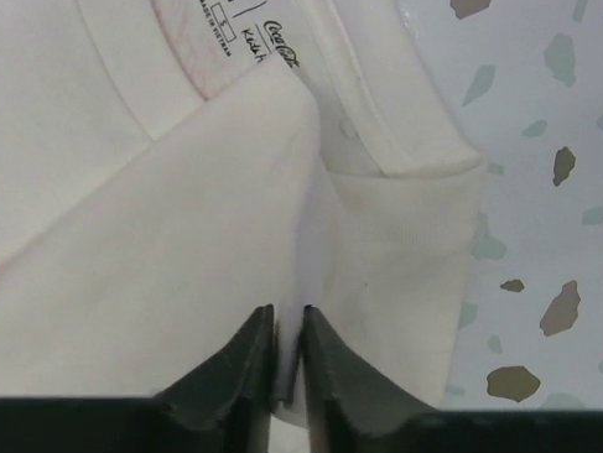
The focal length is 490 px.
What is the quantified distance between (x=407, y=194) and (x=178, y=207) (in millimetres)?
80

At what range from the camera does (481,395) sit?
0.190m

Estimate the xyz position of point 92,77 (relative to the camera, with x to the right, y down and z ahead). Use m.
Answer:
(-0.070, -0.049, 0.163)

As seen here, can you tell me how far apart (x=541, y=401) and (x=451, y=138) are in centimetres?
11.2

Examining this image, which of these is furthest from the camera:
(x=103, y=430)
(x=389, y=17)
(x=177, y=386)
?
(x=389, y=17)

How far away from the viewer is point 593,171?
0.173 m

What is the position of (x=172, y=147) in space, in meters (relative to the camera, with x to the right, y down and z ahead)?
(-0.043, -0.026, 0.165)

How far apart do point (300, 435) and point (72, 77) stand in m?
0.155

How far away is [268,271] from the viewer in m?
0.170

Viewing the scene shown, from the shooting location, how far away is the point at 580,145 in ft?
0.562

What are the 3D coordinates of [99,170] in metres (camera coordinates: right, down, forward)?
(-0.070, -0.019, 0.169)

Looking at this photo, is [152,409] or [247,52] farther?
[247,52]

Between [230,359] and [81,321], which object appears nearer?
[230,359]

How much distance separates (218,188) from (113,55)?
0.055 metres

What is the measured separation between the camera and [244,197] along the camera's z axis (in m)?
0.167

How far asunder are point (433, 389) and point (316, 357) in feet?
0.347

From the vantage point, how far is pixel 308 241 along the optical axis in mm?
164

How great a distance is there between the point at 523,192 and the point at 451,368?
71mm

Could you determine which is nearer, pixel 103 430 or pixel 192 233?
pixel 103 430

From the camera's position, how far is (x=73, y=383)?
17.8 centimetres

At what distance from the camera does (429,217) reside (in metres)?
0.174

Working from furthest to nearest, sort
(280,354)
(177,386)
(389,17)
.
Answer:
(389,17), (280,354), (177,386)

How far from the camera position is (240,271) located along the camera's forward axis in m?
0.171
